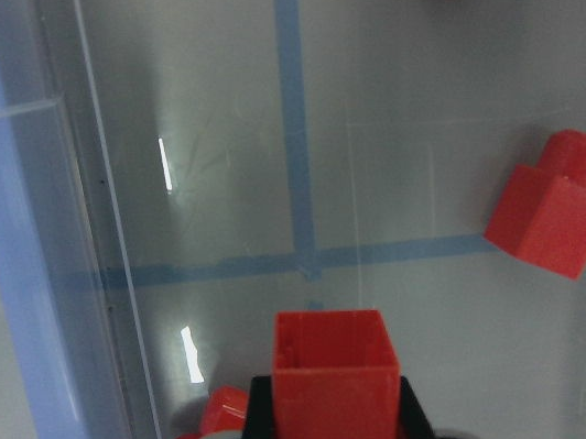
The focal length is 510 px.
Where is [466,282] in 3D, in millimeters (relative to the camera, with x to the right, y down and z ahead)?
(84, 30, 248)

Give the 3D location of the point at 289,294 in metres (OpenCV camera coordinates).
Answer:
(-0.002, 0.035, 0.241)

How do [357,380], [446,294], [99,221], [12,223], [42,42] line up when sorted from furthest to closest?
[446,294], [99,221], [42,42], [12,223], [357,380]

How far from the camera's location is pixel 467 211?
0.238m

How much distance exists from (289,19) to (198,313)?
136mm

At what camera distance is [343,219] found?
0.234 meters

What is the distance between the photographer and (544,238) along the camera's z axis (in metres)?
0.205

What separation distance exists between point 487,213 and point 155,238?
0.153 meters

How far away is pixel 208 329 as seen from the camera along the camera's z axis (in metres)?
0.242

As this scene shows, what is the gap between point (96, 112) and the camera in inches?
8.38

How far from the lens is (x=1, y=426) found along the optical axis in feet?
0.508

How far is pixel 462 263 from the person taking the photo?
0.245 m

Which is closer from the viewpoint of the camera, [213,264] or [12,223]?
[12,223]

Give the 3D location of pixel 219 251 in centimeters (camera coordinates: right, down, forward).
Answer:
(-3.3, 1.5, 23.3)

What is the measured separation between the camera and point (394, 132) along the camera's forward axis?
0.740ft

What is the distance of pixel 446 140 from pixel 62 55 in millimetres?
166

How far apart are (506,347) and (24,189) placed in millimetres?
231

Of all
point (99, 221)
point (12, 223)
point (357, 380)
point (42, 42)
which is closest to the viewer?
point (357, 380)

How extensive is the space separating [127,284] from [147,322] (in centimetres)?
2.1

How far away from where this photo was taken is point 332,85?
21.8cm

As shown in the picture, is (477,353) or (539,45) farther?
(477,353)

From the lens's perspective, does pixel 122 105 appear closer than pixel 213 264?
Yes

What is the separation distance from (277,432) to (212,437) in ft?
0.052
